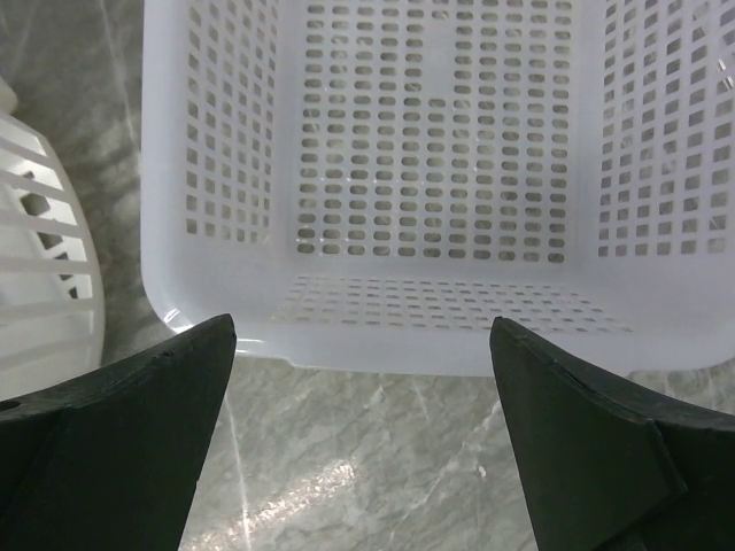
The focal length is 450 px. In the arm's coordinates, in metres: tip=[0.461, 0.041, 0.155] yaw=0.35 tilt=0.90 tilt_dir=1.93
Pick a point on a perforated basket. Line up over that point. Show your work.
Perforated basket: at (435, 343)
Spot straight below the gripper: (366, 319)
Gap right in the image ≈ 0.029 m
Gap up in the image ≈ -0.009 m
Image right, in the arm's axes = (cos(yaw), sin(yaw)) = (cos(0.35), sin(0.35)) = (0.939, 0.343)
Image up, in the arm's axes = (-sin(yaw), cos(yaw)) = (-0.343, 0.939)
Move = gap right × image right + gap up × image up = 0.029 × (0.939, 0.343) + (-0.009) × (-0.343, 0.939) = (0.030, 0.001) m
New position = tip + move = (0.461, 0.041) + (0.030, 0.001) = (0.491, 0.042) m
Distance to move = √(0.030² + 0.001²) = 0.030 m
Lined up before the move (within 0.02 m)? 0.030 ≥ 0.02, so no
